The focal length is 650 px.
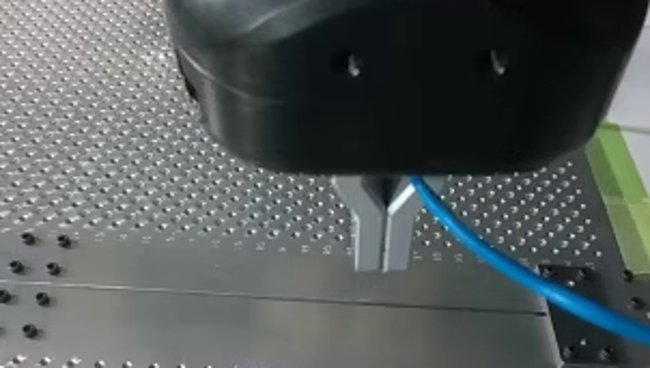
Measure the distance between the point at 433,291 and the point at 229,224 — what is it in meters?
0.193

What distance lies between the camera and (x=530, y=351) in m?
0.522

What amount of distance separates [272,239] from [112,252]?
0.137 meters

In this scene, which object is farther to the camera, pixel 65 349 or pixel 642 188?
pixel 642 188

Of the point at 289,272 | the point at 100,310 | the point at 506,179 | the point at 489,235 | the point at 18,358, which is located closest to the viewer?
the point at 18,358

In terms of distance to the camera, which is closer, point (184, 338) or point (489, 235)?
point (184, 338)

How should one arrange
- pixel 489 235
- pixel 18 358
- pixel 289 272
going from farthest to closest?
pixel 489 235 → pixel 289 272 → pixel 18 358

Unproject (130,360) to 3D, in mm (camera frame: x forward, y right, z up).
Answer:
(491, -147, -134)

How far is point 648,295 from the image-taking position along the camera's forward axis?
1.876ft

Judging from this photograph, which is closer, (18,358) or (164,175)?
(18,358)

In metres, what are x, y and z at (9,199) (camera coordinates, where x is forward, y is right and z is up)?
(0.598, -0.285, -0.014)

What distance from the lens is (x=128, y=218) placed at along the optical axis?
1.945 feet

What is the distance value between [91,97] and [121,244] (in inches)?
8.31

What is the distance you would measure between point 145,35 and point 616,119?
1.834 ft

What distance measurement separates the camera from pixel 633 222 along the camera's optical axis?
0.634 meters

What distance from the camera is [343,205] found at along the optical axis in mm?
624

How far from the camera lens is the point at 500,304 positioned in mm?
553

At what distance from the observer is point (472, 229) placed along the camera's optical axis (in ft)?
2.009

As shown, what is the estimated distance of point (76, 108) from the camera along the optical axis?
69.2 cm

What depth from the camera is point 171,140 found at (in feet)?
2.193

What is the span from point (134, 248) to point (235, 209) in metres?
0.097

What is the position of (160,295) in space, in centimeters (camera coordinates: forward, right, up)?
(53.4, -13.5, -9.2)

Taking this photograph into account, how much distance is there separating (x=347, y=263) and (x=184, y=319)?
0.485 feet
